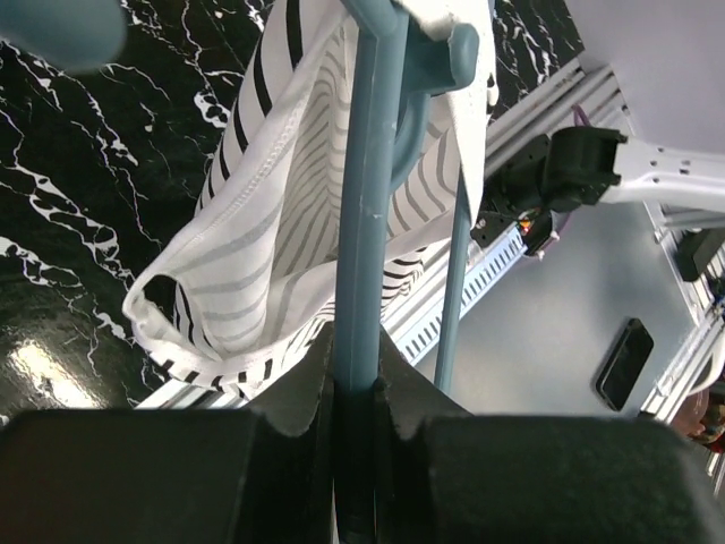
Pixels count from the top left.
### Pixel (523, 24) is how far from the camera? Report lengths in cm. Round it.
About 63 cm.

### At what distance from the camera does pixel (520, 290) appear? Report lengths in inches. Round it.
24 in or so.

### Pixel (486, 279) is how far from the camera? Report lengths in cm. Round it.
Depth: 59 cm.

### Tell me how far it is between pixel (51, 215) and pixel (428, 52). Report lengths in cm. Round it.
38 cm

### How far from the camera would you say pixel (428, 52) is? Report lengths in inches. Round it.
I'd say 4 in.

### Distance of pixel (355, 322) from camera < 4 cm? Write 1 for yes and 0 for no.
0

